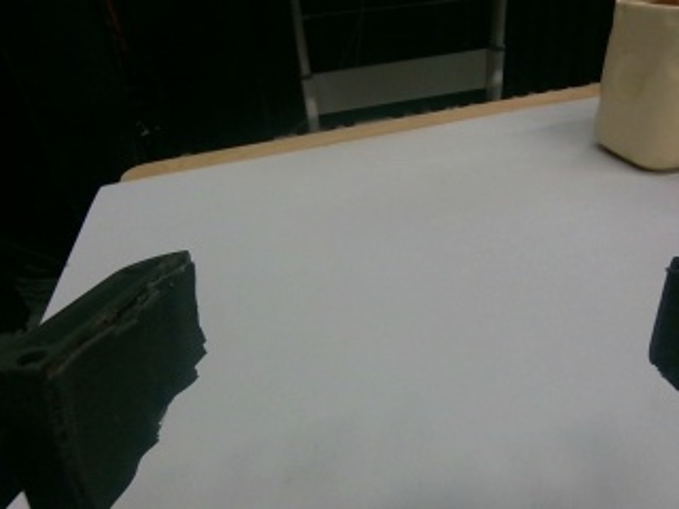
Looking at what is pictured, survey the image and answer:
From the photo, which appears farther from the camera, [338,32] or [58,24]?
[338,32]

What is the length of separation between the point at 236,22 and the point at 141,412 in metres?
1.723

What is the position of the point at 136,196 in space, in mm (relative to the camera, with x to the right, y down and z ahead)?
(-164, -48, 392)

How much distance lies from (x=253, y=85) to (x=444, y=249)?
1.564 m

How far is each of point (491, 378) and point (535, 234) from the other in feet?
0.397

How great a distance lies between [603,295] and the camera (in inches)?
8.82

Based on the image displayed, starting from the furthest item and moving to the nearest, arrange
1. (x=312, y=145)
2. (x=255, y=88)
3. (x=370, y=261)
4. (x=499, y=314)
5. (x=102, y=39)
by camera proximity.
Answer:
(x=255, y=88) > (x=102, y=39) > (x=312, y=145) > (x=370, y=261) > (x=499, y=314)

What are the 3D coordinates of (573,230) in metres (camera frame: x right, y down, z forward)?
(0.147, -0.015, 0.276)

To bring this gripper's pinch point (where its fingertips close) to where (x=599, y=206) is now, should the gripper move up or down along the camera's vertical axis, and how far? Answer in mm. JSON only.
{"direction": "up", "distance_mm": 40}

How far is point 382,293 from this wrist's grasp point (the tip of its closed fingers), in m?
0.138

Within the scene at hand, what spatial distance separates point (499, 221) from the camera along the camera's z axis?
0.964 feet

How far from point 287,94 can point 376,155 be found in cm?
140.7

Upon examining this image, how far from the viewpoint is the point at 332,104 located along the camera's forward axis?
5.890 ft

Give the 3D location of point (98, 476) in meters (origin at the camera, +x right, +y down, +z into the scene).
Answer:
(-0.031, 0.029, 0.063)

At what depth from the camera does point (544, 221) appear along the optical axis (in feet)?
0.943

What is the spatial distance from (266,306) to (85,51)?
118.0cm

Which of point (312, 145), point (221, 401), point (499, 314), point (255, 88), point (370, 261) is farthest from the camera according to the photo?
point (255, 88)

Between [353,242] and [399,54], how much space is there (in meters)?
1.704

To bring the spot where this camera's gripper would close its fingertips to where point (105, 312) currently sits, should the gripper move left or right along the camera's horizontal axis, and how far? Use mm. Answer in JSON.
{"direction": "left", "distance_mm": 53}

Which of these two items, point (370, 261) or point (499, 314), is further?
point (370, 261)

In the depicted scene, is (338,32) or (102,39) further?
(338,32)

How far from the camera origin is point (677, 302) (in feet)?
0.262

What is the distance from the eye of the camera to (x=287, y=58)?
163.8 cm

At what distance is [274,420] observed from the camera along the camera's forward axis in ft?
0.627

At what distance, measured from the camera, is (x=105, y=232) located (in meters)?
0.347

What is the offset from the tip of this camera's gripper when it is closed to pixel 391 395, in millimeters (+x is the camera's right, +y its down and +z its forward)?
(2, 52, 81)

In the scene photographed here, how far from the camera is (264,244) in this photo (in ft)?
1.003
